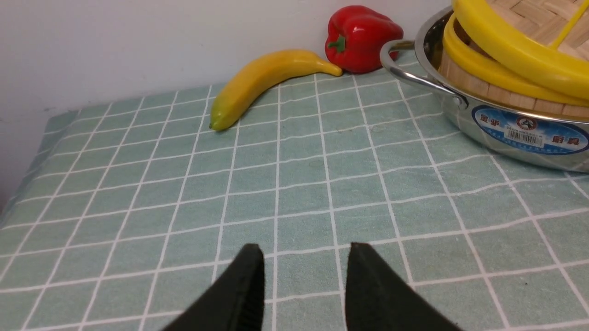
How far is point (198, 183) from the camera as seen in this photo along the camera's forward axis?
0.400 m

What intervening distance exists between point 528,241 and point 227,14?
402 mm

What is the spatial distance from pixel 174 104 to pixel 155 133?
2.48 inches

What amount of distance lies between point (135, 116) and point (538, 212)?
44.8 cm

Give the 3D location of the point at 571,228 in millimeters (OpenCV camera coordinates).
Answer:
(194, 41, 293)

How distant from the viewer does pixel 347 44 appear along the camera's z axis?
47.6 cm

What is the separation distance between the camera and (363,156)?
15.39 inches

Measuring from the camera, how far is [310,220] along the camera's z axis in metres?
0.339

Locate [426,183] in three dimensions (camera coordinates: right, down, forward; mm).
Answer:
(110, 11, 351)

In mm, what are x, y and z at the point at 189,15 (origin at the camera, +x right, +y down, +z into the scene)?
(-128, -187, 502)

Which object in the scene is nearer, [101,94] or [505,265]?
[505,265]

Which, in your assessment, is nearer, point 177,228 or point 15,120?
point 177,228

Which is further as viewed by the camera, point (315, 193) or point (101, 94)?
point (101, 94)

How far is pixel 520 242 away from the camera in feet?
0.957

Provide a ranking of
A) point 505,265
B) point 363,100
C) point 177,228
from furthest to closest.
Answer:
point 363,100 → point 177,228 → point 505,265

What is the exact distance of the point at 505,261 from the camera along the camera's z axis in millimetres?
281

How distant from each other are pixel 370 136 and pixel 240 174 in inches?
5.23

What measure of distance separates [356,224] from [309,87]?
0.768 ft

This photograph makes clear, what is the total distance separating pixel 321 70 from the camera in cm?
52.2

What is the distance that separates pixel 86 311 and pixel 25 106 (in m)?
0.400

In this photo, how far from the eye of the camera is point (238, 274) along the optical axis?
9.5 centimetres

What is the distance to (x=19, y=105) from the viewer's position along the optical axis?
57.4 centimetres

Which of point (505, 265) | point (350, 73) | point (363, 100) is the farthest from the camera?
point (350, 73)
